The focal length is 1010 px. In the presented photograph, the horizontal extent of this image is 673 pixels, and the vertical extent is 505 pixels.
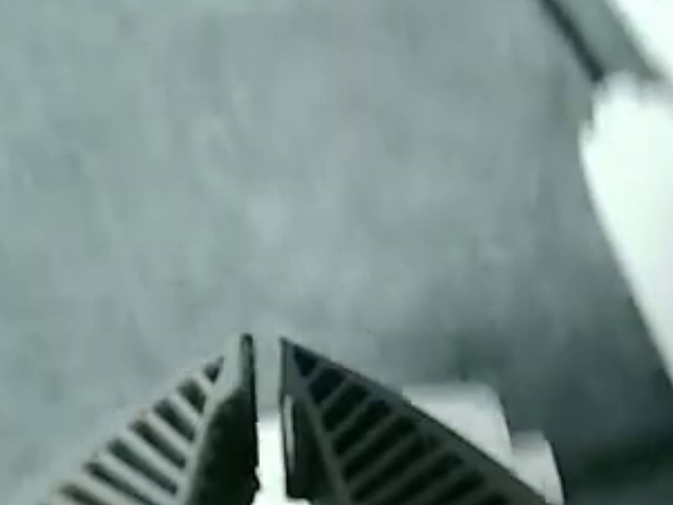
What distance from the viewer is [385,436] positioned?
106 mm

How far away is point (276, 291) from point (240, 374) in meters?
0.084

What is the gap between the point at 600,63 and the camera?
0.207m

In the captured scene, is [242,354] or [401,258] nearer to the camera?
[242,354]

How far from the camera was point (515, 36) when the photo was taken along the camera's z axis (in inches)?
8.35

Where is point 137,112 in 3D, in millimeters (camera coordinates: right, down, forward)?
(-43, -30, 219)

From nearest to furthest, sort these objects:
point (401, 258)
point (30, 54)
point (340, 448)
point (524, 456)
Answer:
point (340, 448)
point (524, 456)
point (401, 258)
point (30, 54)

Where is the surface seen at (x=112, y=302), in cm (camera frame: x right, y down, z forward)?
(-4.5, 1.0, 20.3)

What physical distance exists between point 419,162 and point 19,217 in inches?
3.33

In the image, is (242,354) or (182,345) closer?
(242,354)

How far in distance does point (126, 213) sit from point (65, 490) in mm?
119

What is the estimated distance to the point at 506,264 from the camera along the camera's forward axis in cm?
19.4

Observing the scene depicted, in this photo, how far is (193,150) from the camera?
0.213m

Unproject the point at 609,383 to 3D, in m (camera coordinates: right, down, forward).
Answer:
(0.049, 0.024, 0.183)

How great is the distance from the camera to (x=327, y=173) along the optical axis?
207mm

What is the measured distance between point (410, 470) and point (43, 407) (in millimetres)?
117

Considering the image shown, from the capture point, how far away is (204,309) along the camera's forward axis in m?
0.200

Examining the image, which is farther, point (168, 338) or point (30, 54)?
point (30, 54)

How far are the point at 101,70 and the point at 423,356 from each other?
97 mm

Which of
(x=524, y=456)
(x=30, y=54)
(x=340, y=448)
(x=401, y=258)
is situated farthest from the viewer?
(x=30, y=54)

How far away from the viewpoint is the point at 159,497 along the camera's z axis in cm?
9.6

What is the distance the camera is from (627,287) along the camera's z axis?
18.9 cm

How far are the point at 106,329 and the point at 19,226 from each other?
0.031 m
